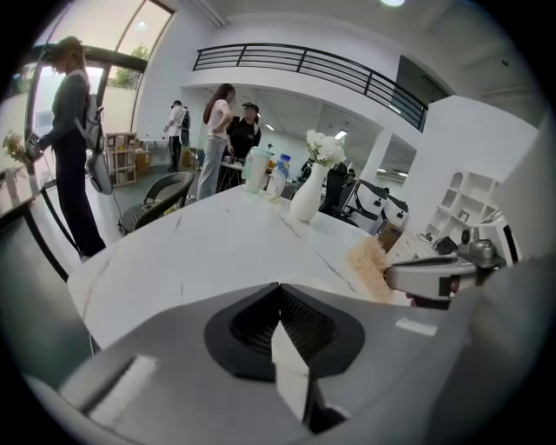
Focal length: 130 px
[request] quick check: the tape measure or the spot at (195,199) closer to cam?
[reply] There isn't a tape measure in this view.
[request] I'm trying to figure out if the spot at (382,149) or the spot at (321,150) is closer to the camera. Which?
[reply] the spot at (321,150)
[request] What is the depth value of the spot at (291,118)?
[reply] approximately 152.5 in
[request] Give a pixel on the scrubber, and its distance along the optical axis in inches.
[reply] (369,266), 5.0 in
